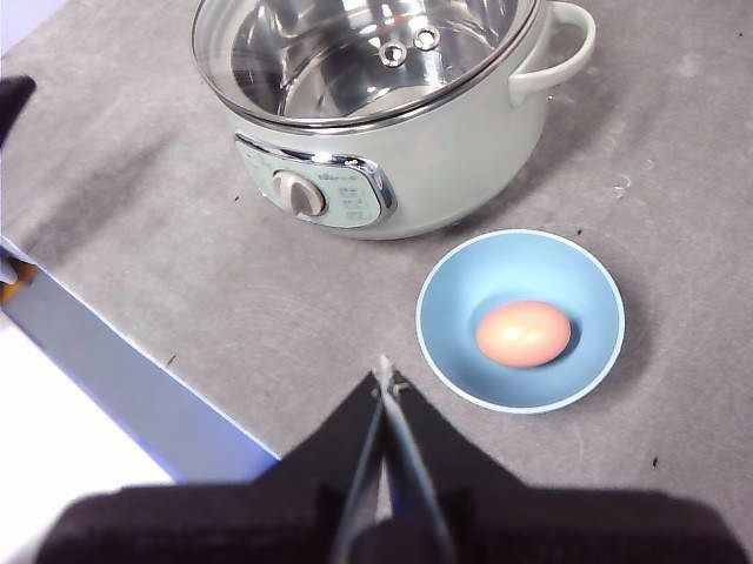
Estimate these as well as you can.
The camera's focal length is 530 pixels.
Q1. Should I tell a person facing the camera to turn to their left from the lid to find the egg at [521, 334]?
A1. yes

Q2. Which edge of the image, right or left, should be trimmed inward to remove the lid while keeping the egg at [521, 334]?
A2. left

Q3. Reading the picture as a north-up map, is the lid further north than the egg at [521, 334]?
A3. yes

